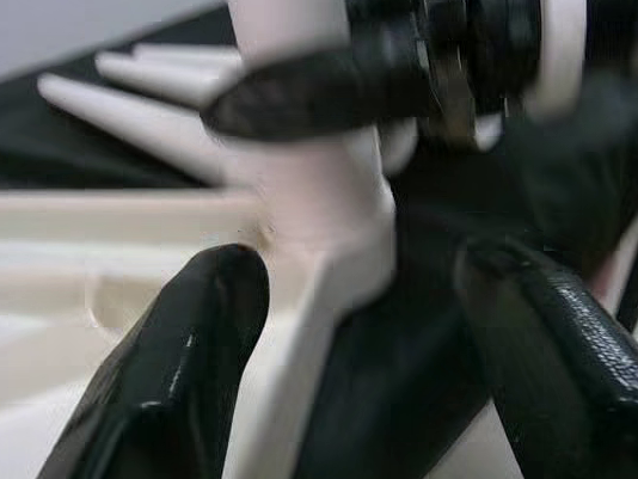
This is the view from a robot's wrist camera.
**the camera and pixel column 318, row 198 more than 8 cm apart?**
Yes.

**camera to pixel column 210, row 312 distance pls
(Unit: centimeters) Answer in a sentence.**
The camera is separated from pixel column 210, row 312 by 7.2 cm.

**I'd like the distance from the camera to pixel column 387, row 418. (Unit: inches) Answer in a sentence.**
The distance from the camera to pixel column 387, row 418 is 7.3 in.

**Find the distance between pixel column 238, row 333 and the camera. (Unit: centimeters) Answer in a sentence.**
In camera coordinates, pixel column 238, row 333 has a depth of 8.6 cm.

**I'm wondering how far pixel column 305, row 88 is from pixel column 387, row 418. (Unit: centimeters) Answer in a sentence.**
The real-world distance between pixel column 387, row 418 and pixel column 305, row 88 is approximately 12.4 cm.

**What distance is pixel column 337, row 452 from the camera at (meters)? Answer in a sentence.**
Relative to the camera, pixel column 337, row 452 sits at a depth of 0.173 m.

